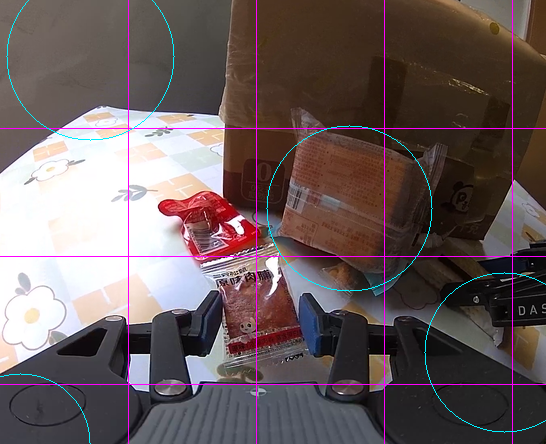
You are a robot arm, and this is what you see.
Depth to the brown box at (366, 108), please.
217 millimeters
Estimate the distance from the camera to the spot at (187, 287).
208 millimeters
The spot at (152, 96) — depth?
1103 millimeters
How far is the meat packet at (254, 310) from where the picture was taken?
149 millimeters
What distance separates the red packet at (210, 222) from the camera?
257 millimeters
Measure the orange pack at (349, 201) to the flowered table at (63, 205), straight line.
280 millimeters
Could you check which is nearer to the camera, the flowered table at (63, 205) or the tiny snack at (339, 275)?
the tiny snack
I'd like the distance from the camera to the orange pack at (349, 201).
194 millimeters
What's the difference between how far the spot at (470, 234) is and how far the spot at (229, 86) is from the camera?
66 millimeters
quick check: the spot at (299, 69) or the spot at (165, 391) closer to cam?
the spot at (165, 391)
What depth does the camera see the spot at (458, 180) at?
246 millimeters
